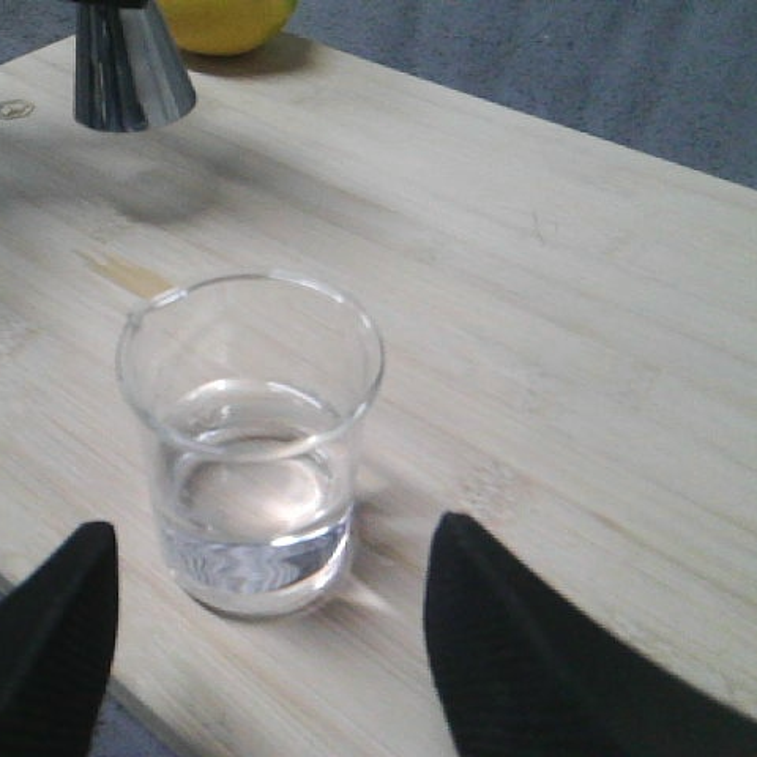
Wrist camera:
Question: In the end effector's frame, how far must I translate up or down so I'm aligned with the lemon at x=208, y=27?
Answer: up by 8.8 centimeters

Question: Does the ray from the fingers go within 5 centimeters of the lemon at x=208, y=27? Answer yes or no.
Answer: no

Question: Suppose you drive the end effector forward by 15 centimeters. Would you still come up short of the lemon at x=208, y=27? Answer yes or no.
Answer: yes

